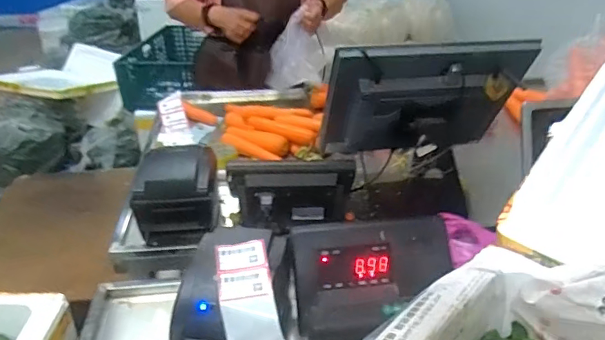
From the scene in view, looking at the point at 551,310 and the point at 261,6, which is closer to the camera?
the point at 551,310

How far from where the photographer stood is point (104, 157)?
247.0 cm

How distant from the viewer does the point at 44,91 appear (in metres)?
2.60

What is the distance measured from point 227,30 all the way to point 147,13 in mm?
1541

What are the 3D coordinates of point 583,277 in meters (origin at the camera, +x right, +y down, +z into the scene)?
(0.253, 0.097, 0.452)

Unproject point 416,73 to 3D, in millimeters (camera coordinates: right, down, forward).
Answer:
(214, -181, 942)

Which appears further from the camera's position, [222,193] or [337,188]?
[222,193]

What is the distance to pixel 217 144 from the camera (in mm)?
1380

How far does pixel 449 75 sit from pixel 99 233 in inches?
37.00

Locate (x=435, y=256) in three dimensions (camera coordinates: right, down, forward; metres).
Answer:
(0.204, 0.132, 0.767)

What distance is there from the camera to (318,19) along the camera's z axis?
1.47m

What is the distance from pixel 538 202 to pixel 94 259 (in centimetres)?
108.0

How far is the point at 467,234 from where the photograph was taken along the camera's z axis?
0.95 meters

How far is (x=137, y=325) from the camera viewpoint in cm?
87.1

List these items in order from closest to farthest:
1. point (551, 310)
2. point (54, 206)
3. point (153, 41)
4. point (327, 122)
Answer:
point (551, 310), point (327, 122), point (54, 206), point (153, 41)

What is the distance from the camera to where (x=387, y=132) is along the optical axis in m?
1.09

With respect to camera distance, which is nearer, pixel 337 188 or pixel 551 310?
pixel 551 310

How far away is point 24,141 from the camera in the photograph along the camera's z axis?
91.95 inches

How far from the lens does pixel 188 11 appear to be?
1.55 metres

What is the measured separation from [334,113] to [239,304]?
48.2 centimetres

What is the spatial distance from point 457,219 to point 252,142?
58.7 centimetres

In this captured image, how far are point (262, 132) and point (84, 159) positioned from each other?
152.7cm

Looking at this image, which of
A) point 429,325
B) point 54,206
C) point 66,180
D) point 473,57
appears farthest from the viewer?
point 66,180
